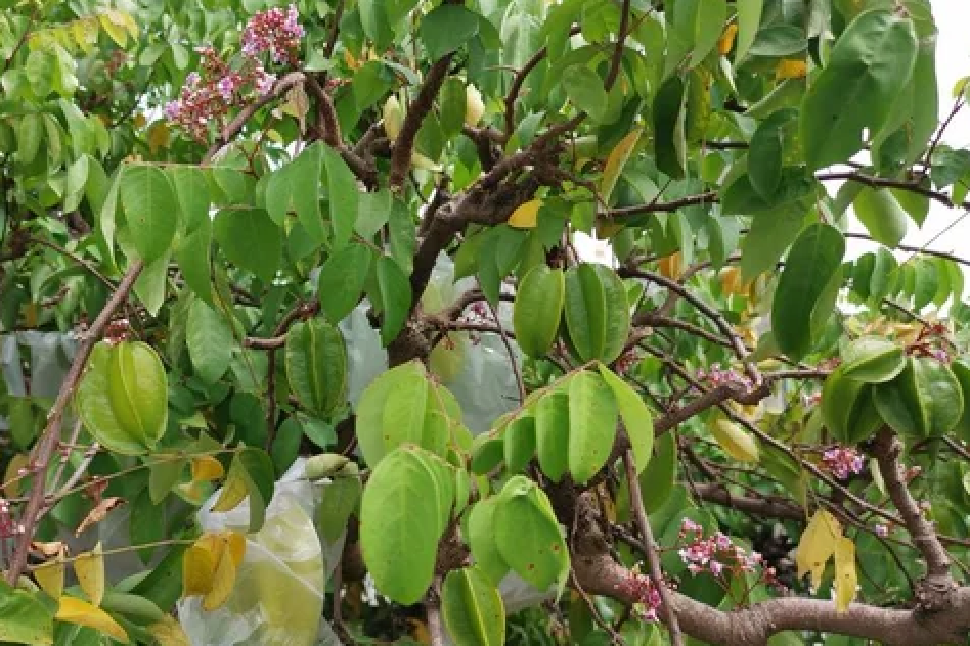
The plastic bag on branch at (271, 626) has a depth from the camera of 4 feet.
